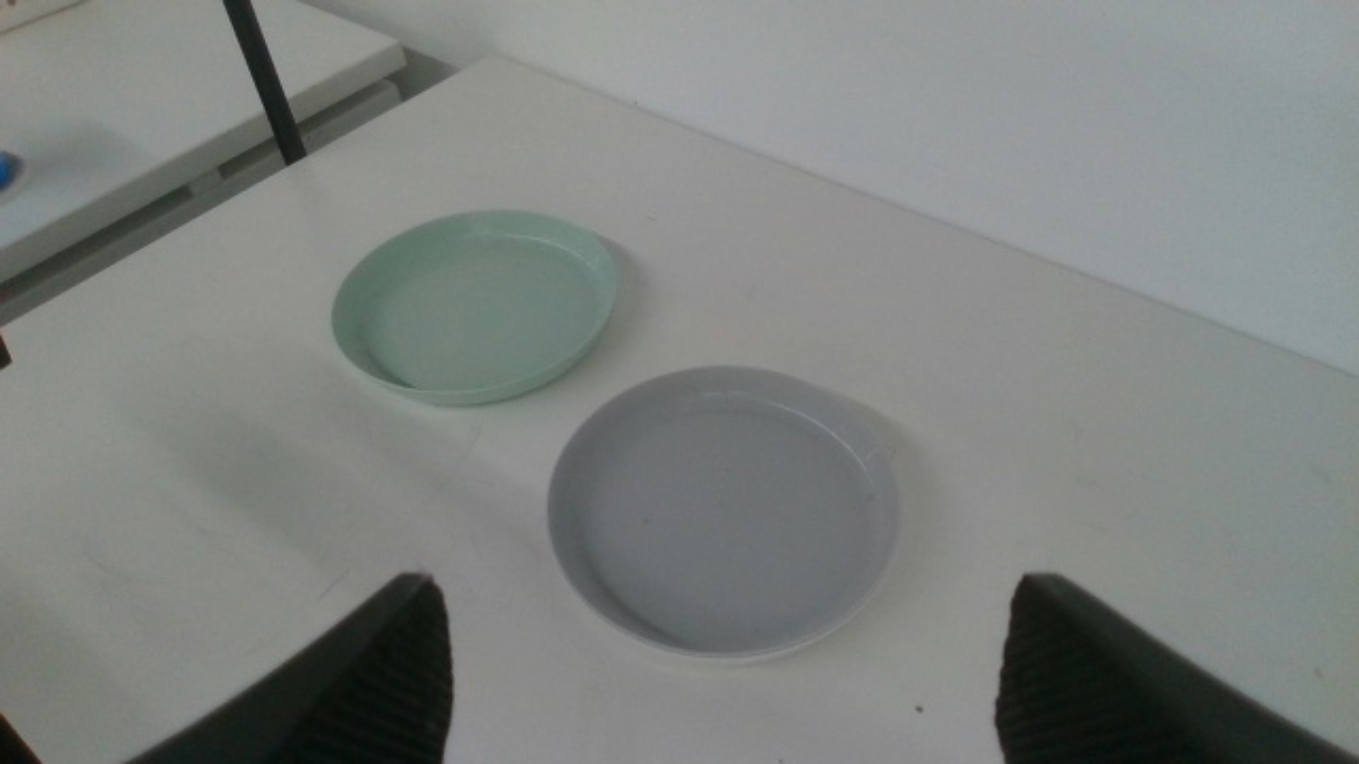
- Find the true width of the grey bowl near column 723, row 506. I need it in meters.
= 0.185
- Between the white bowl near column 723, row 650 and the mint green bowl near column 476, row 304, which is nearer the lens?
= white bowl
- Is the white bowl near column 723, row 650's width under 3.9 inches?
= Nope
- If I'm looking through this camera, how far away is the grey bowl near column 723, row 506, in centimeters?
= 52.0
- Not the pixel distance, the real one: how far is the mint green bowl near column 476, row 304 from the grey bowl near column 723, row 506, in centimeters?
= 23.8
